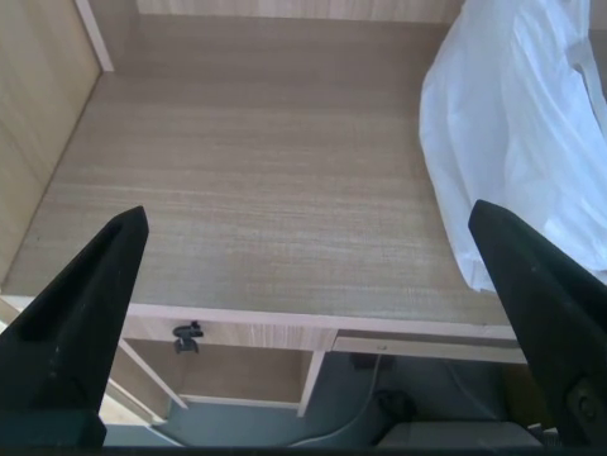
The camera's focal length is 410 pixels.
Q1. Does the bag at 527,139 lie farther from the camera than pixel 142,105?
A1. no

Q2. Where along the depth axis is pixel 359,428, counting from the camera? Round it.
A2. It's about 95 centimeters away.

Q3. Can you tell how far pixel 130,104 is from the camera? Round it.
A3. It's about 49 centimeters away.

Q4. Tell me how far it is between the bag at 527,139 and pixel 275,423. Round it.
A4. About 82 centimeters, straight-line.

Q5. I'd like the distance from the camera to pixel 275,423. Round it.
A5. Maybe 93 centimeters.

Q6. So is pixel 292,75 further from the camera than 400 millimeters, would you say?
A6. yes

